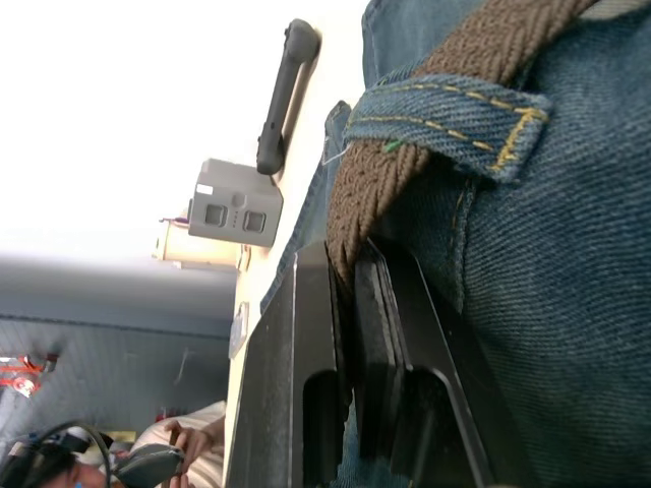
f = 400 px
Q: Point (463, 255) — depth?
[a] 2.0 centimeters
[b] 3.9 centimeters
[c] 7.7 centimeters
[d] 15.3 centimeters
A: [c] 7.7 centimeters
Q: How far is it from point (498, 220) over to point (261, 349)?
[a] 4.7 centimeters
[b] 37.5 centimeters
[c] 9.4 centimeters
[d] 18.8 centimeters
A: [a] 4.7 centimeters
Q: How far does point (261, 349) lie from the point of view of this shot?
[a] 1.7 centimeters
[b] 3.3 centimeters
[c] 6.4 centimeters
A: [c] 6.4 centimeters
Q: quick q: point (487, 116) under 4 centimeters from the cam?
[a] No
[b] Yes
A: [a] No
